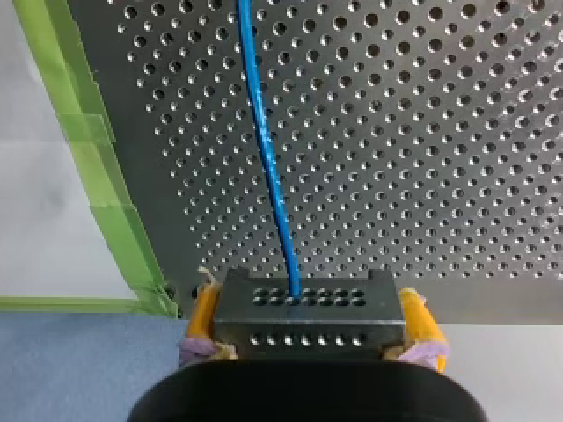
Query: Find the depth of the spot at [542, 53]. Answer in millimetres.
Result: approx. 337 millimetres
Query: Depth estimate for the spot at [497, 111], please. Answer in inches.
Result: approx. 14.4 inches
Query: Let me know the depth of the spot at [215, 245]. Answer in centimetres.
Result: approx. 49.3 centimetres
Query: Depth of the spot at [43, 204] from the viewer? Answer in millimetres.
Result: approx. 501 millimetres
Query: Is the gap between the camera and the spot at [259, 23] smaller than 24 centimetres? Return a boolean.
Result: false
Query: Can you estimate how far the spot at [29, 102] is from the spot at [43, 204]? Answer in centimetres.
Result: approx. 10.7 centimetres
